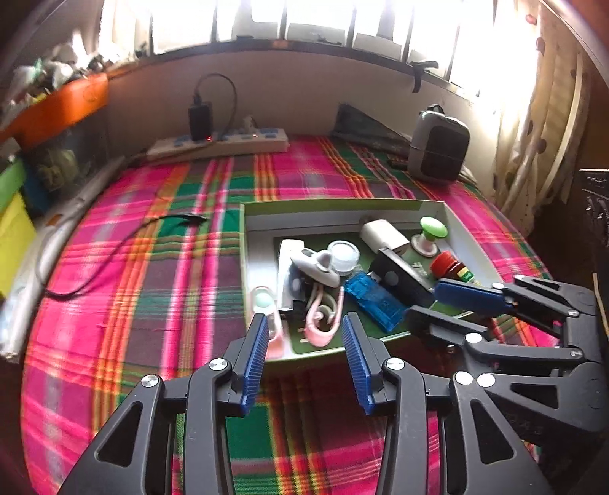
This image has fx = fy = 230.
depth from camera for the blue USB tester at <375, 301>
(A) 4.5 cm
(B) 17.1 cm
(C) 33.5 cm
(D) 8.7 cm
B
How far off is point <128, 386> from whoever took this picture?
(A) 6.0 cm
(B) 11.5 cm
B
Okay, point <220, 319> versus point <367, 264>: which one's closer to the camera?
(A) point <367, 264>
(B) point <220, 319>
B
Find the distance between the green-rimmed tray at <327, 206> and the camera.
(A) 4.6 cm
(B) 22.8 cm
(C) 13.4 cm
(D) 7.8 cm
B
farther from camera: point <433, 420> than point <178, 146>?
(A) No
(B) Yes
A
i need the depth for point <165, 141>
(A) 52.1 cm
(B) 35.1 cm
B
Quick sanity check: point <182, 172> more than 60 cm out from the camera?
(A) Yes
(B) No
B
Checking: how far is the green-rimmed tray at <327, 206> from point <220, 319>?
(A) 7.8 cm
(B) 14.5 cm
B
